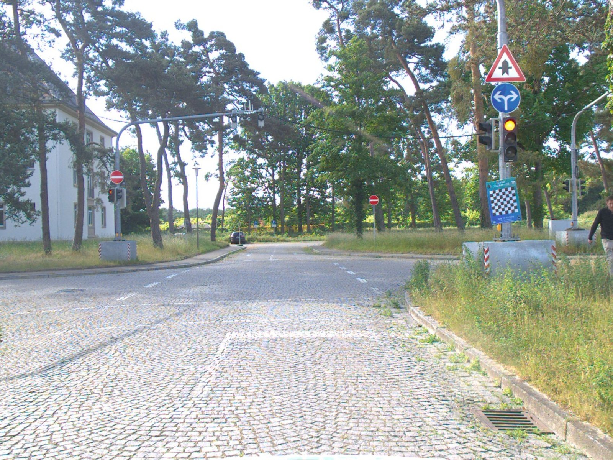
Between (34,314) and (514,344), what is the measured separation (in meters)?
10.1

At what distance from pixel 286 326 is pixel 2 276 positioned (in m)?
17.9

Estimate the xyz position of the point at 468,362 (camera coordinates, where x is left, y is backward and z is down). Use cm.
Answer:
(-193, -737, 149)

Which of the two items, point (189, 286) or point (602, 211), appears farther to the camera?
point (189, 286)

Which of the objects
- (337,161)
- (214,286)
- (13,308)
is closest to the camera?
(13,308)

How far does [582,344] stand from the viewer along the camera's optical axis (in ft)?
20.2

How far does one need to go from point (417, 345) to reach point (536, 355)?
2.18 metres

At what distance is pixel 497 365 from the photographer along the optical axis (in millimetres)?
6767

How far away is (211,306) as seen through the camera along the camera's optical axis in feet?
41.3

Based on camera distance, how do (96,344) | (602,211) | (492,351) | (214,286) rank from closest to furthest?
(492,351) < (96,344) < (602,211) < (214,286)

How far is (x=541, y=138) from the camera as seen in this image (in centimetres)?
4256

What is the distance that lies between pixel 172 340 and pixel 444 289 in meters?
4.79

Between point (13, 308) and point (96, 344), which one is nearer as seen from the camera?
point (96, 344)

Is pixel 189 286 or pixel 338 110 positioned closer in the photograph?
pixel 189 286

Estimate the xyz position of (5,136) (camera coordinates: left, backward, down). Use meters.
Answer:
(14.46, -29.68, -4.30)

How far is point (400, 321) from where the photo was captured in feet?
34.7

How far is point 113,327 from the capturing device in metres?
10.4

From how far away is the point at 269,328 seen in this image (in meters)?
9.57

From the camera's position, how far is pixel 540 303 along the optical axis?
8564mm

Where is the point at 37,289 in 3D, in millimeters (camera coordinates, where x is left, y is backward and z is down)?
(7752, -17801, 1637)

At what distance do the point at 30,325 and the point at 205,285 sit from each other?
6.63 m

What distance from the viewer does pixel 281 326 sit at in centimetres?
977

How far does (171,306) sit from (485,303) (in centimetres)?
673
